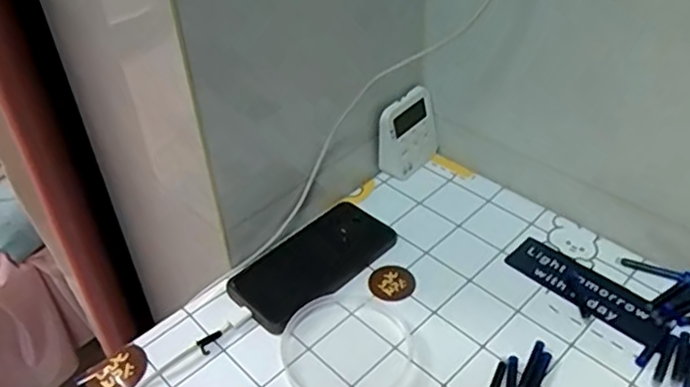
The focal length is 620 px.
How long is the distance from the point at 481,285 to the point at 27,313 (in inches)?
29.70

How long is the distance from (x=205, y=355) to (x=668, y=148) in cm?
41.4

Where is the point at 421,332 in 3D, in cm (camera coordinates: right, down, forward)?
(6.2, 11.2, 51.0)

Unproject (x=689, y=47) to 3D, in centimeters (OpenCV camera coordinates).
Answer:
(25.1, -10.7, 46.0)

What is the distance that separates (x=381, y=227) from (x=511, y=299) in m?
0.135

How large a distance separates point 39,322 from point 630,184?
0.880 metres

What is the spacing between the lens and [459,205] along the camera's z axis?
62.8cm

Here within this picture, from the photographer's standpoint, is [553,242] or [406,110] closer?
[553,242]

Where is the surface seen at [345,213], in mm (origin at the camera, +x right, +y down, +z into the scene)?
(0, 20, 607)

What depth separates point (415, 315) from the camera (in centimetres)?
52.3

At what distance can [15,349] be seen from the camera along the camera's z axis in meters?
0.976

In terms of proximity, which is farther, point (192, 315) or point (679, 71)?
point (192, 315)

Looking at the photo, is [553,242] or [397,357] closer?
[397,357]

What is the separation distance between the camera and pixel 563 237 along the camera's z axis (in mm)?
591

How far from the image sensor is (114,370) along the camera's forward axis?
1.607 ft

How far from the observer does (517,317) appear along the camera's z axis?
20.46 inches

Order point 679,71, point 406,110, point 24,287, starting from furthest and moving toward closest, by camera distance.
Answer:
point 24,287 → point 406,110 → point 679,71

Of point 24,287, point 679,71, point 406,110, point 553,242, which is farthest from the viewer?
point 24,287

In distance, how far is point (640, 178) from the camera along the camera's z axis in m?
0.555

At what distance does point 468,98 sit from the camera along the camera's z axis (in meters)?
0.625

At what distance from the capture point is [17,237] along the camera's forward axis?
92.7 cm

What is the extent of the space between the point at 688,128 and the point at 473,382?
0.856 ft

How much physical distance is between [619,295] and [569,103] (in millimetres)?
172
